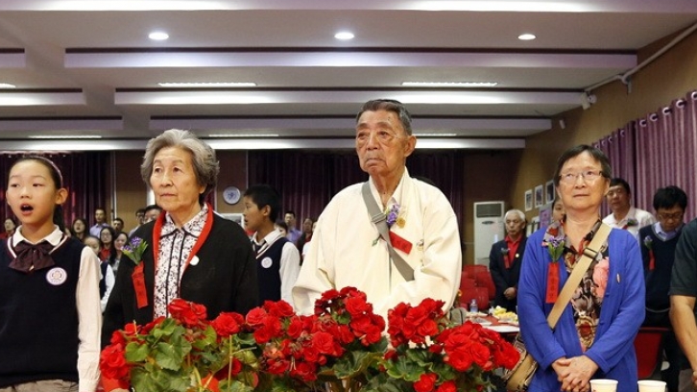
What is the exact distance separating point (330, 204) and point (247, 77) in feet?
22.7

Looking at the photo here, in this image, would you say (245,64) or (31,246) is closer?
(31,246)

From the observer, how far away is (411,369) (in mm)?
1466

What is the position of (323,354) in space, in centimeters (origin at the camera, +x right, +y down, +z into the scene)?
(-5, 30, 151)

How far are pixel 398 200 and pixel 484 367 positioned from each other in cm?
119

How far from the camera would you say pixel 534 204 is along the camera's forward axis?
13.3 m

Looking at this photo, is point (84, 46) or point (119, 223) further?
point (119, 223)

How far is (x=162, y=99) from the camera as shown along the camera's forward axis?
34.3 ft

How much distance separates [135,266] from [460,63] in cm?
650

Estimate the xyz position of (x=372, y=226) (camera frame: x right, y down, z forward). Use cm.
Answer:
(8, 10, 258)

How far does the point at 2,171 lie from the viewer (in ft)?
52.1

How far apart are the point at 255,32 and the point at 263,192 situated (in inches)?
109

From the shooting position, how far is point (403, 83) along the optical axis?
9.93 m

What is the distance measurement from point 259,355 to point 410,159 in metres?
14.8

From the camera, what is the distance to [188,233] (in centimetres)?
274

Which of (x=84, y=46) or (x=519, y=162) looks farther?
(x=519, y=162)

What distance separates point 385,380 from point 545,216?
9303 millimetres

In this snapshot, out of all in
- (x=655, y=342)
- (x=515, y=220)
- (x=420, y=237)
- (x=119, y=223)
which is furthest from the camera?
(x=119, y=223)

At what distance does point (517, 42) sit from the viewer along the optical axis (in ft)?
26.7

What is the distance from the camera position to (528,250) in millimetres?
2880

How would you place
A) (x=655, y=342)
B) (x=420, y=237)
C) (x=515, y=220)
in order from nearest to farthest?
(x=420, y=237)
(x=655, y=342)
(x=515, y=220)

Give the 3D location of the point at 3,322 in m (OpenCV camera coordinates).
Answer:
(-1.13, 0.41, 2.62)

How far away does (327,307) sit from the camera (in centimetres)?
160
